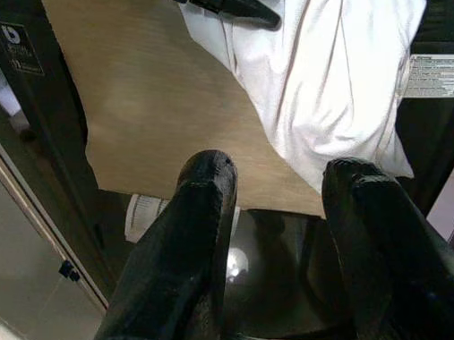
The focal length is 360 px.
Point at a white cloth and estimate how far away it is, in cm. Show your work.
Location: (324, 79)
Edges: (209, 51), (408, 66)
Apparent size = sqrt((408 - 209)**2 + (66 - 51)**2) = 200 px
True size ~ 16.6 cm
Distance = focal length * true size / apparent size = 360 * 16.6 / 200 = 29.9 cm
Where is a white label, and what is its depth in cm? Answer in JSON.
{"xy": [440, 75], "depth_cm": 32.6}
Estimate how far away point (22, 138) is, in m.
0.505
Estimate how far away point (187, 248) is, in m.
0.061
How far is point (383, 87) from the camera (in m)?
0.295
